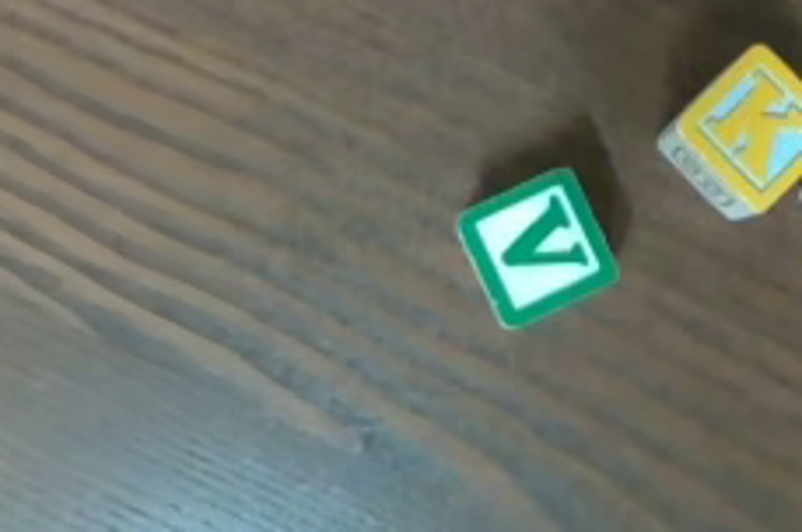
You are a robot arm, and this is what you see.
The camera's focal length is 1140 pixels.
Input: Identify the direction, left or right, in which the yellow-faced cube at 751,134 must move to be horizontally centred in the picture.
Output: left
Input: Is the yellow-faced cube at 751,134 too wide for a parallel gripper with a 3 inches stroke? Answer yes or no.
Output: no
